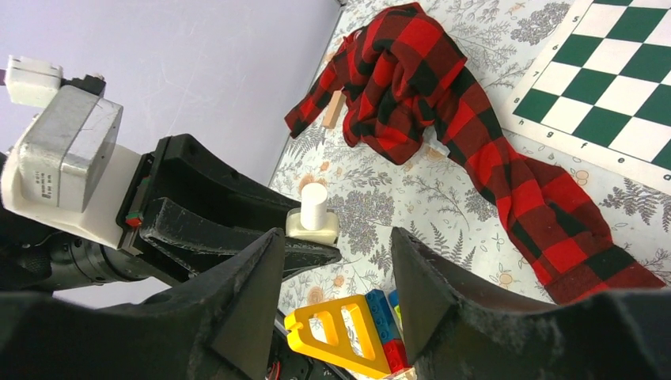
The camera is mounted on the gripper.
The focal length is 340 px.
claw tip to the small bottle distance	6.5 cm
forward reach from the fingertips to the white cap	4.7 cm
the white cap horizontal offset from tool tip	1.4 cm to the left
